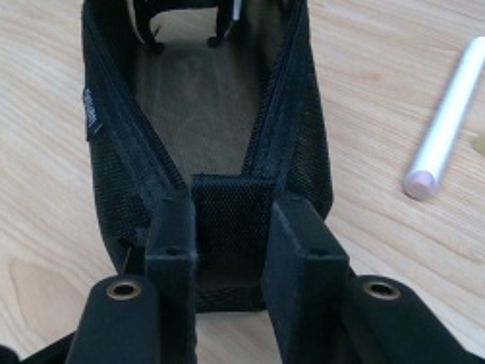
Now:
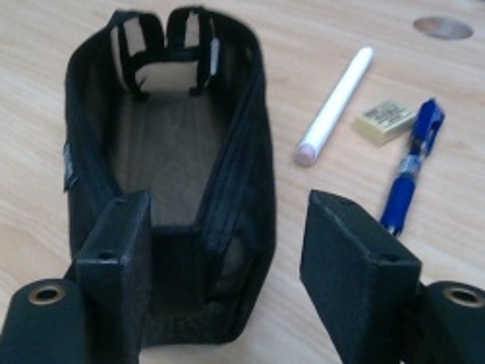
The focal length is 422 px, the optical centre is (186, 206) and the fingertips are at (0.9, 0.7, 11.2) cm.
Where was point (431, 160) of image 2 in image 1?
out of view
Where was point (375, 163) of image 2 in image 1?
out of view
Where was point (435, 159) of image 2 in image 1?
out of view
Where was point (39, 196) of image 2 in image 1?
[77, 225]
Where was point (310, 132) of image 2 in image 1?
[423, 153]
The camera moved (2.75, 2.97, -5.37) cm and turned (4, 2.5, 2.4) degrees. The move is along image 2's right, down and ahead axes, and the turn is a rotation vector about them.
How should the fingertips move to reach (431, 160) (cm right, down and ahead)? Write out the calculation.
Match in image 1: out of view, so can't triangulate
Estimated depth ≈ 25.4 cm
Right of the camera ≈ 14.9 cm
Down from the camera ≈ -2.8 cm
From the fingertips = (right, down, depth) − fingertips = (14.9, -2.8, 25.4) − (0.9, 0.7, 11.2) = (14.0, -3.5, 14.2) cm
If I closed now, would that point be between the fingertips? no
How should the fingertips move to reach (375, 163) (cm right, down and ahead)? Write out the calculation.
Match in image 1: out of view, so can't triangulate
Estimated depth ≈ 25.3 cm
Right of the camera = (x − centre x) × depth ÷ focal length = (375 − 186) × 25.3 ÷ 422 = 11.3 cm
Down from the camera = (y − centre y) × depth ÷ focal length = (163 − 206) × 25.3 ÷ 422 = -2.6 cm
From the fingertips = (right, down, depth) − fingertips = (11.3, -2.6, 25.3) − (0.9, 0.7, 11.2) = (10.4, -3.3, 14.1) cm
If I closed now, would that point be between the fingertips? no
